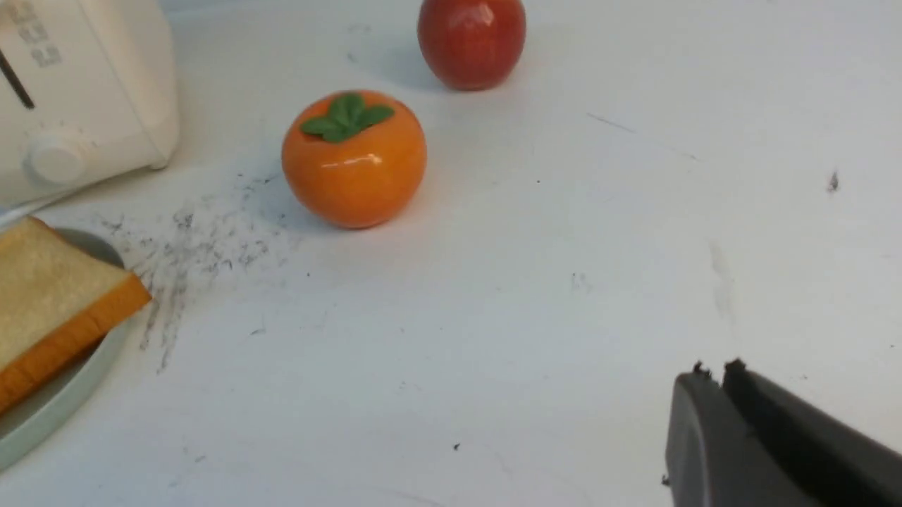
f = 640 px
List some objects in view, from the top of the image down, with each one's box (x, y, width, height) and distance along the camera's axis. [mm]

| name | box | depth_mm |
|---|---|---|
| red apple | [418, 0, 108, 90] | 435 |
| white toaster | [0, 0, 179, 208] | 386 |
| orange persimmon | [281, 90, 145, 139] | 330 |
| bread slice | [0, 217, 152, 197] | 298 |
| gray plate | [0, 229, 132, 242] | 266 |

